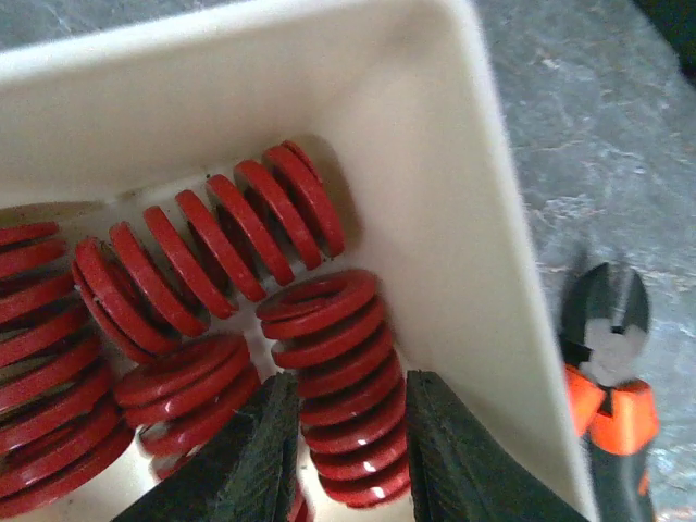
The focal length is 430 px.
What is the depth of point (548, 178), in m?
0.145
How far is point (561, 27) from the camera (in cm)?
14.1
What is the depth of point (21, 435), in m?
0.083
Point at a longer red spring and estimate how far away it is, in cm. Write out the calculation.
Pixel: (327, 320)
Endpoints: (311, 281), (389, 501)
Size in pixels = sqrt((389 - 311)**2 + (501 - 281)**2) = 233 px
Actual size ~ 5.7 cm
Depth = focal length * actual size / size in pixels = 430 * 5.7 / 233 = 10.5 cm
